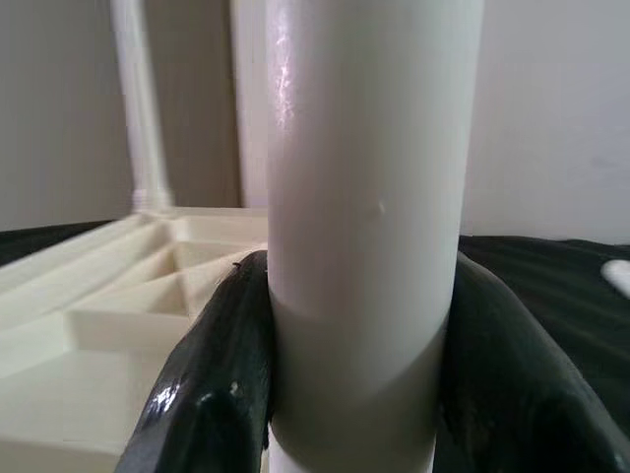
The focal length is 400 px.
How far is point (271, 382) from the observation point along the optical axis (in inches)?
2.90

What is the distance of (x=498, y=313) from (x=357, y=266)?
24 mm

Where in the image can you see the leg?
(364, 218)

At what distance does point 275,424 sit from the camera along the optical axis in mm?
76

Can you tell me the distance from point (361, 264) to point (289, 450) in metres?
0.040

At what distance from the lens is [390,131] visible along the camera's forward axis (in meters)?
0.059

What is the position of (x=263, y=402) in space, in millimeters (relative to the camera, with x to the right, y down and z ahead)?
(-8, 27, 62)

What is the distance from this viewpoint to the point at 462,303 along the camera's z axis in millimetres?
67

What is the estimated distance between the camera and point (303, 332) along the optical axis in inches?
2.61

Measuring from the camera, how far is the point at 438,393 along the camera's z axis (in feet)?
0.236

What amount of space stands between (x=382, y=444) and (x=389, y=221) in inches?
1.56

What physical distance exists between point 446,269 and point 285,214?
0.092 ft

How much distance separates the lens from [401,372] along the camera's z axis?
6.6cm

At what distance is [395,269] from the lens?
0.061 metres

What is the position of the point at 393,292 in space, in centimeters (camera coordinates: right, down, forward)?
(1.2, 0.9, 6.2)
